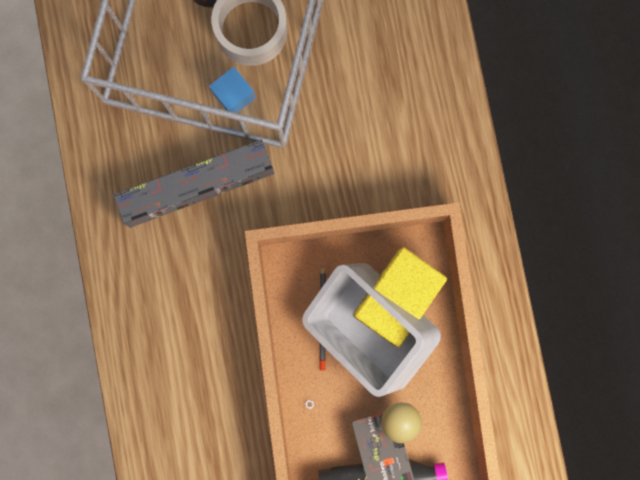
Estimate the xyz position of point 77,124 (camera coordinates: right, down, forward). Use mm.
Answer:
(-312, -148, 1303)

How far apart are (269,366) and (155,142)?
0.33m

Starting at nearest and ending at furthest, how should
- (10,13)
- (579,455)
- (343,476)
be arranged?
(343,476) < (579,455) < (10,13)

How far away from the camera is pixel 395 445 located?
3.983 feet

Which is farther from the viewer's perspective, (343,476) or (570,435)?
(570,435)

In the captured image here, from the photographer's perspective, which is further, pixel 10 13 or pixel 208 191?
pixel 10 13

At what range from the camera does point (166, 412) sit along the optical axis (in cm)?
127.0

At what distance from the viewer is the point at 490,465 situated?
1190 millimetres

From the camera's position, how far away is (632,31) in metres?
1.11

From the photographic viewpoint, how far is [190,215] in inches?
50.86

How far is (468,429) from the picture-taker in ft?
4.15

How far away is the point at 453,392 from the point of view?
1269mm

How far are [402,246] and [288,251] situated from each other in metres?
0.14

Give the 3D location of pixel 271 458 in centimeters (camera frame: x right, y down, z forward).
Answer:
(-6.1, 27.3, 126.5)

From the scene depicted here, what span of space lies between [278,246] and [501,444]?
0.37m

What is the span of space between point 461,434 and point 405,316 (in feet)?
0.65

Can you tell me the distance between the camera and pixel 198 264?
1.29 metres
